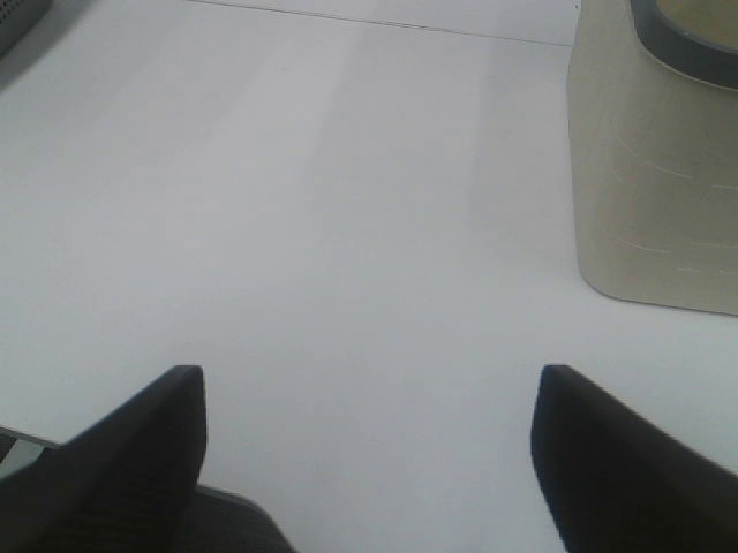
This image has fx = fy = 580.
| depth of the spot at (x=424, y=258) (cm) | 47.2 |
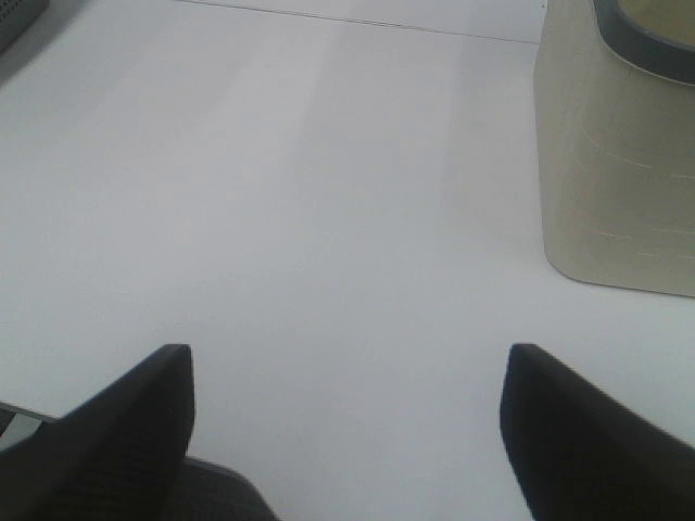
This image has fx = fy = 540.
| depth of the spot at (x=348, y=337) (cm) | 41.2 |
